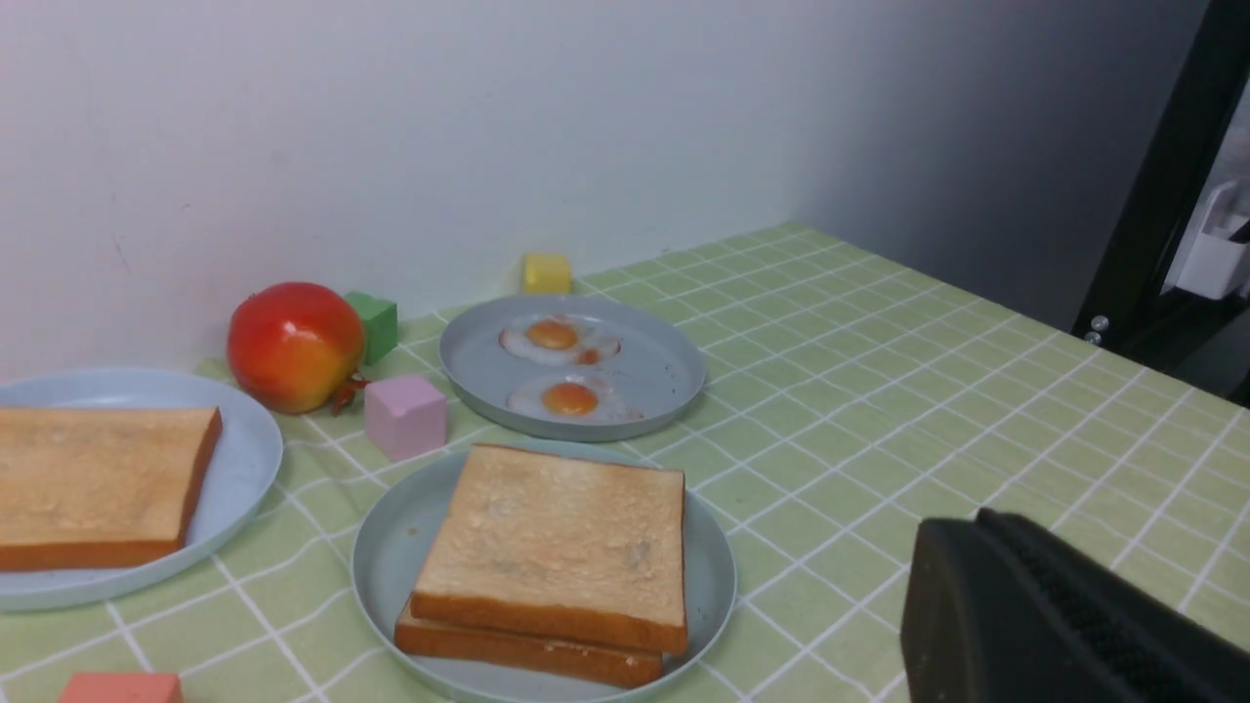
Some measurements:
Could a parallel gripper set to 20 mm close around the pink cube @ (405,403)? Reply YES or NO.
NO
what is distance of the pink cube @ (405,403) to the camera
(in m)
0.503 m
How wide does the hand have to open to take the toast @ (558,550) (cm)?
11.1 cm
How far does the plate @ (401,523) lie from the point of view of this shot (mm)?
457 mm
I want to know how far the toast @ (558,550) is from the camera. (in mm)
398 mm
